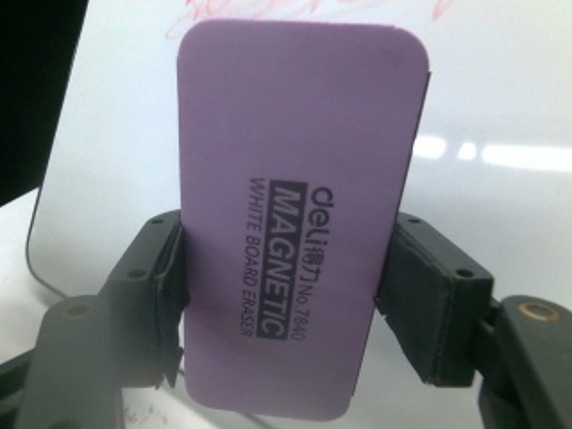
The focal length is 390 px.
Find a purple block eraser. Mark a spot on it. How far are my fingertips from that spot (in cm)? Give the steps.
Where the fingertips would meet: pixel (276, 236), depth ≈ 11.2 cm
Purple block eraser: pixel (302, 92), depth ≈ 7.1 cm
Ahead = object depth − fingertip depth = 7.1 − 11.2 = -4.1 cm
Right of the fingertips ≈ 0.2 cm
Down from the fingertips ≈ -2.9 cm
Straight-line distance = √(ahead² + right² + down²) = √((-4.1)² + 0.2² + (-2.9)²) = 5.0 cm
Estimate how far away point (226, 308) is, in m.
0.090
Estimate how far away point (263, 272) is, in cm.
8.6
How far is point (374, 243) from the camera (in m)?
0.082
